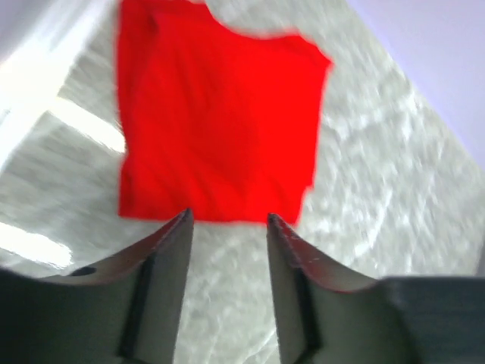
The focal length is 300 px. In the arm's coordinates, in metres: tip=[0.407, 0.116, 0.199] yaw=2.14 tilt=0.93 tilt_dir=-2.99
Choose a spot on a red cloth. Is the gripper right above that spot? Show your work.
Red cloth: pixel (220, 104)
Where the gripper would land: (156, 192)
Error right in the picture: about 0.064 m
Error up in the picture: about 0.092 m
Picture right, in the arm's axes = (cos(yaw), sin(yaw)) = (cos(2.14), sin(2.14)) = (-0.539, 0.842)
Picture up, in the arm's axes = (-sin(yaw), cos(yaw)) = (-0.842, -0.539)
Move = error right * picture right + error up * picture up = 0.064 * (-0.539, 0.842) + 0.092 * (-0.842, -0.539) = (-0.112, 0.004) m
Goal = tip + move = (0.407, 0.116) + (-0.112, 0.004) = (0.295, 0.120) m
Distance to move = sqrt((-0.112)^2 + 0.004^2) = 0.112 m
Lined up (within 0.02 m)? 0.112 >= 0.02, so no
